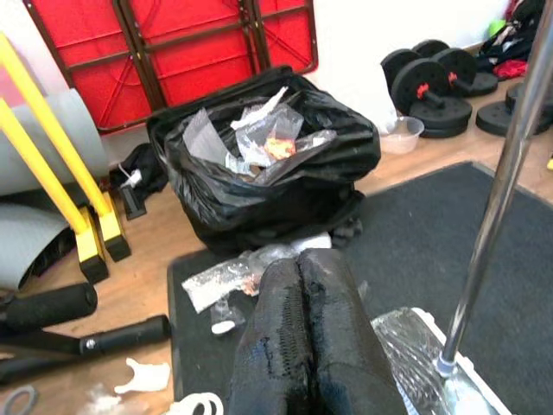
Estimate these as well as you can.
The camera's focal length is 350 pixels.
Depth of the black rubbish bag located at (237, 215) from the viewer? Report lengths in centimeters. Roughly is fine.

approximately 70 cm

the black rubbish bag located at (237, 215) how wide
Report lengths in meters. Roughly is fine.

approximately 0.48 m

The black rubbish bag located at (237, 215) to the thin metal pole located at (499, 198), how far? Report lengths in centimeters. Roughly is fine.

approximately 47 cm

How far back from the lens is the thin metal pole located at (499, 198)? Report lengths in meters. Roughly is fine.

approximately 0.34 m

